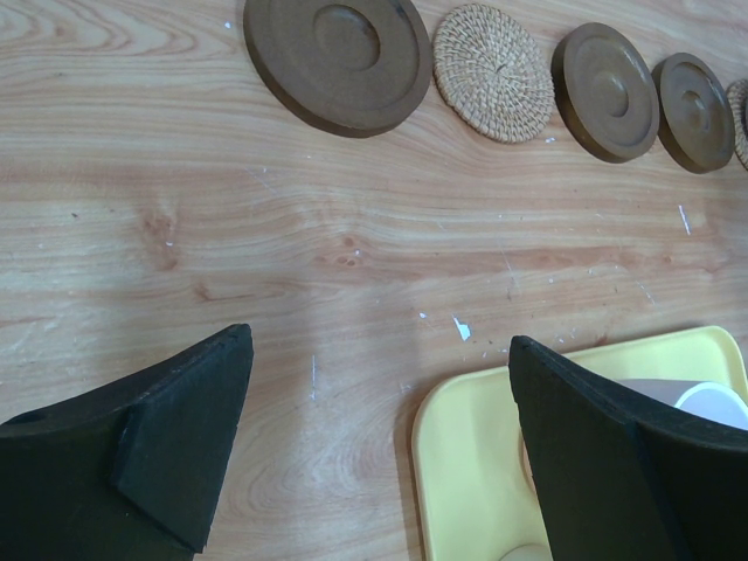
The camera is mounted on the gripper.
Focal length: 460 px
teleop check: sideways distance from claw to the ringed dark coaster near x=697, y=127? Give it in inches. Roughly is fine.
Right 11 inches
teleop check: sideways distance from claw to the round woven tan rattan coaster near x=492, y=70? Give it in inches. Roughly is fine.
Right 3 inches
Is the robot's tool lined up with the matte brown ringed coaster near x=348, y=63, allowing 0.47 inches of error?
No
